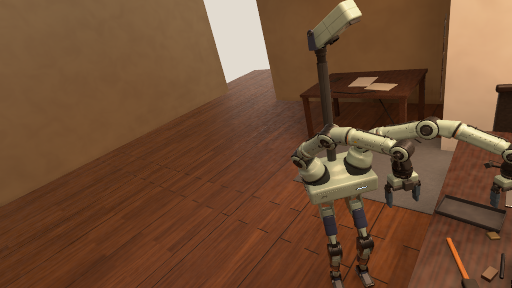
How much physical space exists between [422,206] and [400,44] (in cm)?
266.1

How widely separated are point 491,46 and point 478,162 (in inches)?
55.66

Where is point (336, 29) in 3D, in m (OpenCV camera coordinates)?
(0.334, -0.475, 1.136)

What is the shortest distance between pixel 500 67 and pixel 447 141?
0.844m

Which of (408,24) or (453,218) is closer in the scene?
(453,218)

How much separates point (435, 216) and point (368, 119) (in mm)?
3011

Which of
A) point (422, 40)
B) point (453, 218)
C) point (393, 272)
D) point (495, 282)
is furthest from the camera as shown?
point (422, 40)

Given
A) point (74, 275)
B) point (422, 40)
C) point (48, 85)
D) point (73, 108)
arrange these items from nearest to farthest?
1. point (74, 275)
2. point (422, 40)
3. point (48, 85)
4. point (73, 108)

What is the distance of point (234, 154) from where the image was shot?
4118mm

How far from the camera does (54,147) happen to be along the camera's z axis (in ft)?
15.806

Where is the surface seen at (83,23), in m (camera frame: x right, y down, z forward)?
(-3.096, -2.162, 4.917)

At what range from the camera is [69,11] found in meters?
4.742

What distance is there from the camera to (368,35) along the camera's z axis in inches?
165.58

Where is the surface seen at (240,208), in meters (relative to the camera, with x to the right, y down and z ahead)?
(-0.166, 0.691, 2.934)

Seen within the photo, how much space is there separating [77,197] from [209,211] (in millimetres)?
2370

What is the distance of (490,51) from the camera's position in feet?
7.774

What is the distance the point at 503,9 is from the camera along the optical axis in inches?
86.65

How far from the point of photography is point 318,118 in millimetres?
4591

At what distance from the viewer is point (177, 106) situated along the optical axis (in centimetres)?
655.2

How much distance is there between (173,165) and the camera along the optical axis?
4268 millimetres

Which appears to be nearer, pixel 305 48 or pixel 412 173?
pixel 412 173

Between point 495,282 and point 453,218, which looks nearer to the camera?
point 495,282

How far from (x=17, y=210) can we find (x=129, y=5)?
162.79 inches
